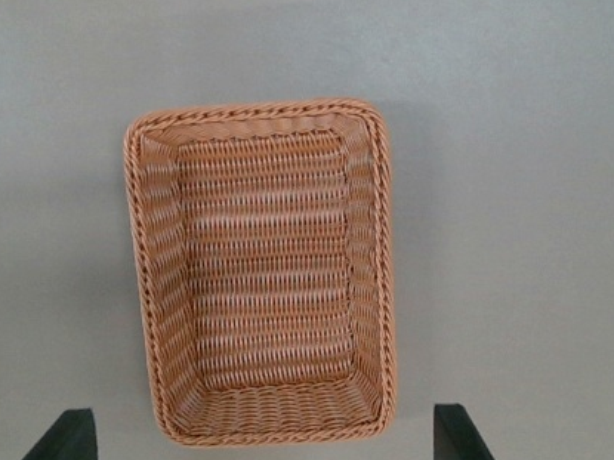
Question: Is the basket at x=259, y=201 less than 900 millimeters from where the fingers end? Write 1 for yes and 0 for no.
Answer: 1

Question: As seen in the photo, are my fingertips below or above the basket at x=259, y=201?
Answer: below

